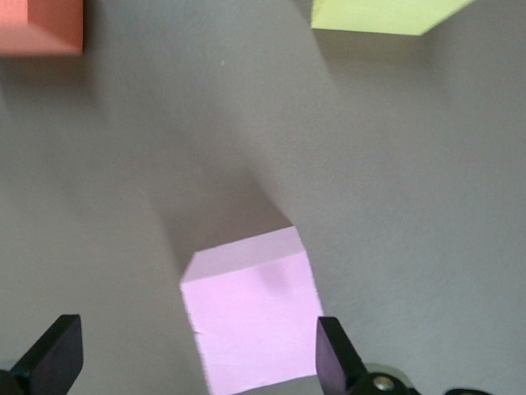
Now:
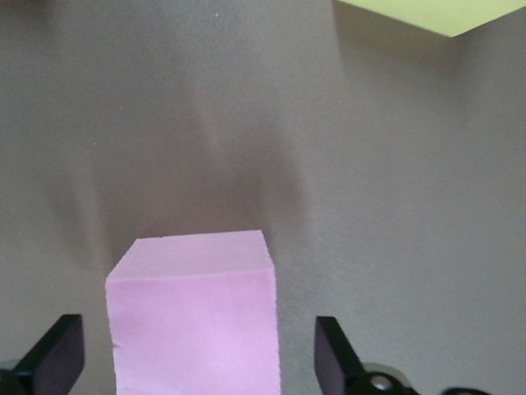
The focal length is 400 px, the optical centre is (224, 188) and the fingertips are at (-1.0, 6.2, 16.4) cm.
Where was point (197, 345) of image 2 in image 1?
[260, 318]
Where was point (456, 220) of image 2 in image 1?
[460, 186]
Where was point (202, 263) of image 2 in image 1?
[251, 258]
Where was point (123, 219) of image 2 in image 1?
[182, 238]
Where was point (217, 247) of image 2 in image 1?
[260, 245]
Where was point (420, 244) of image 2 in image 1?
[433, 212]
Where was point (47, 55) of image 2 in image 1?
[100, 123]
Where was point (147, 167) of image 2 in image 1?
[192, 193]
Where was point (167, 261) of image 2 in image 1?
[224, 261]
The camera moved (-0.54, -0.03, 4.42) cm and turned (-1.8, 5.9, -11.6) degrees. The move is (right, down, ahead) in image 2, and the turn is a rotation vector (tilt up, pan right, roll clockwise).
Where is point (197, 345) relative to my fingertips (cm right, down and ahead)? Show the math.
In image 1: (260, 318)
Lens distortion: small
With the camera's turn undone = (260, 318) rotated by (1.8, -5.9, 11.6) degrees = (194, 305)
Disparity in y = 305 - 345 = -40 px
Pixels from centre = 305 - 188 = 117 px
Depth = (focal length * move down - pixels from centre * move ahead) / disparity = (400 * (-0.03) - 117 * 4.42) / (-40) = (-12 - 517.14) / (-40) = -529.14 / (-40) = 13.2 cm
Right of the camera = (x - centre x) * depth / focal length = (197 - 224) * 13.2 / 400 = -0.9 cm
Down from the camera = (y - centre y) * depth / focal length = (345 - 188) * 13.2 / 400 = 5.2 cm
Offset = (right, down, depth) - fingertips = (-0.9, 5.2, 13.2) - (-1.0, 6.2, 16.4) = (0.1, -1.0, -3.2) cm
If I closed now, would that point be between the fingertips? maybe
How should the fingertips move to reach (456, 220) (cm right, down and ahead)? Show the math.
In image 1: (460, 186)
Lens distortion: small
With the camera's turn undone = (460, 186) rotated by (1.8, -5.9, 11.6) degrees = (405, 215)
Disparity in x = 405 - 456 = -51 px
Pixels from centre = 405 - 224 = 181 px
Depth = (focal length * move right - pixels from centre * move ahead) / disparity = (400 * (-0.54) - 181 * 4.42) / (-51) = (-216 - 800.02) / (-51) = -1016.02 / (-51) = 19.9 cm
Right of the camera: about 11.7 cm
Down from the camera: about 1.6 cm
Offset = (right, down, depth) - fingertips = (11.7, 1.6, 19.9) - (-1.0, 6.2, 16.4) = (12.7, -4.6, 3.5) cm
If I closed now, would that point be between the fingertips? no
